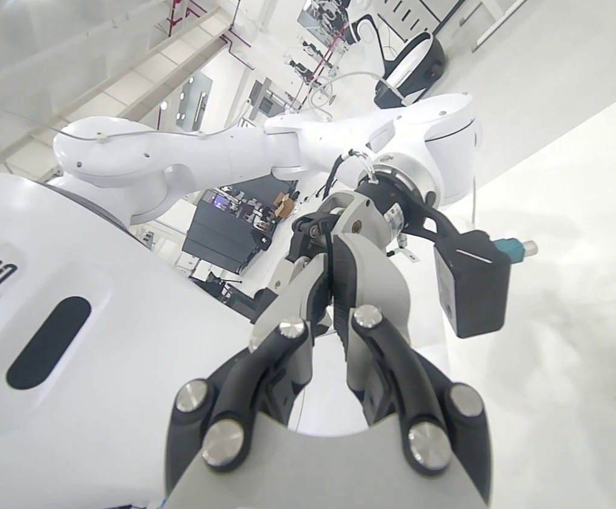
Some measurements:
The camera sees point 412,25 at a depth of 292 cm.
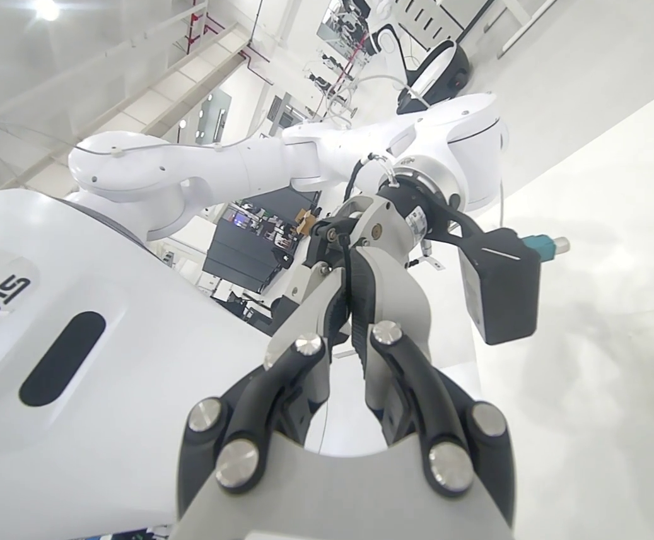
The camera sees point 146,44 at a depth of 474 cm.
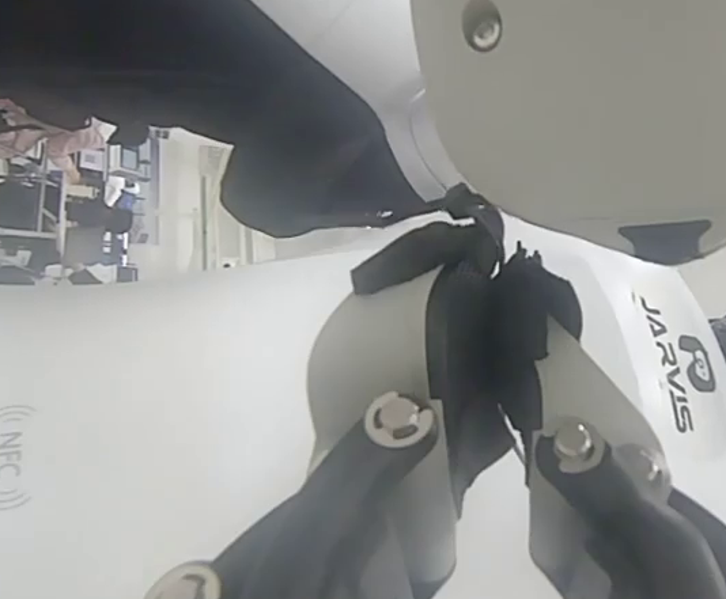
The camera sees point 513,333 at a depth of 11 cm.
